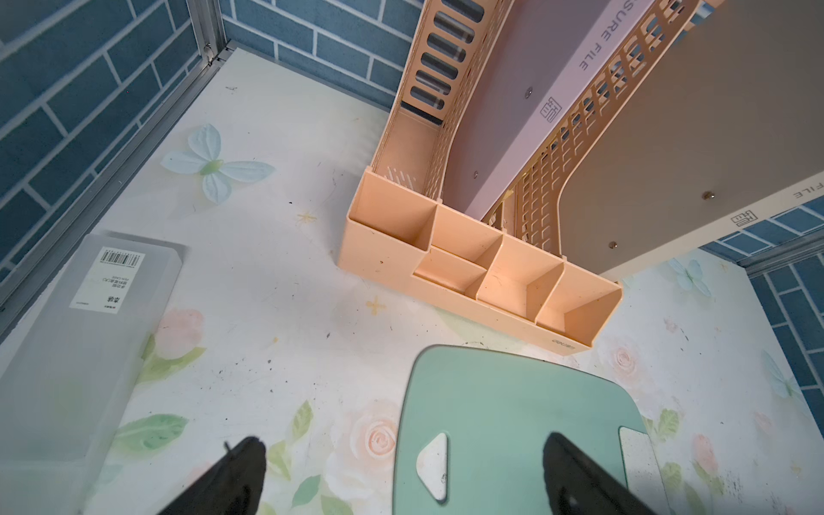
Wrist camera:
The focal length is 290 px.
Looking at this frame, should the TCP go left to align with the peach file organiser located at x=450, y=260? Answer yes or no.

no

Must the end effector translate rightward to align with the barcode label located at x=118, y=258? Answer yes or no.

no

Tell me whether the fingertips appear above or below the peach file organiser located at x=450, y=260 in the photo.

below

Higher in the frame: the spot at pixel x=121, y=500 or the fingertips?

the fingertips

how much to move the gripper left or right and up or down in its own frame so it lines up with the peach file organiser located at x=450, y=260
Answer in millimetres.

right: 53 millimetres, then down: 44 millimetres

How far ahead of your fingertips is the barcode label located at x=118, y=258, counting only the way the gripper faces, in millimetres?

177 millimetres

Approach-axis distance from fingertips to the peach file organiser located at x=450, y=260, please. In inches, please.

9.2 inches

